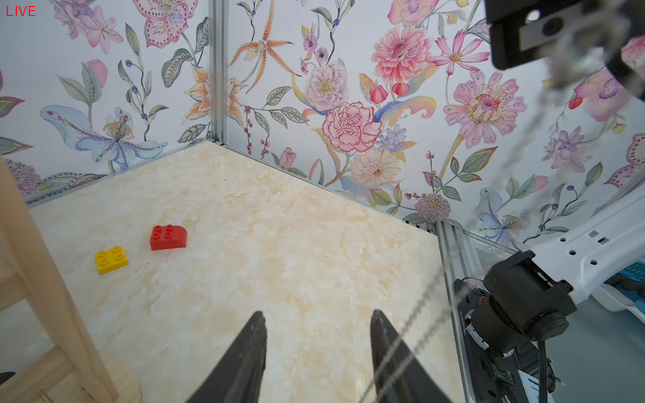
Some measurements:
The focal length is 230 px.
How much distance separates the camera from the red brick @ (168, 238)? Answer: 14.2 inches
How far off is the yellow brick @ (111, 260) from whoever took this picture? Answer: 12.6 inches
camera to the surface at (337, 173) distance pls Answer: 27.3 inches
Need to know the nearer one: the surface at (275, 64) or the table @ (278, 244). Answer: The table @ (278, 244)
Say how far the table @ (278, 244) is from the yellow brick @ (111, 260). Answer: 9.6 inches
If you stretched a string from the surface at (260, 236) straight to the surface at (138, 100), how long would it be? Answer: 15.9 inches
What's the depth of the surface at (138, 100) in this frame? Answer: 19.8 inches
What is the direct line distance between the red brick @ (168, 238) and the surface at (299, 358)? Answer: 10.4 inches
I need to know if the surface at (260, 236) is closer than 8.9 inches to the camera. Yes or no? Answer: No
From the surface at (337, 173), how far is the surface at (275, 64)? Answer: 13.1 inches
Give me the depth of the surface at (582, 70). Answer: 3.2 inches
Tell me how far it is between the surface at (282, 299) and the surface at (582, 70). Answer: 14.2 inches
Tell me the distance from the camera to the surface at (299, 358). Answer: 11.4 inches
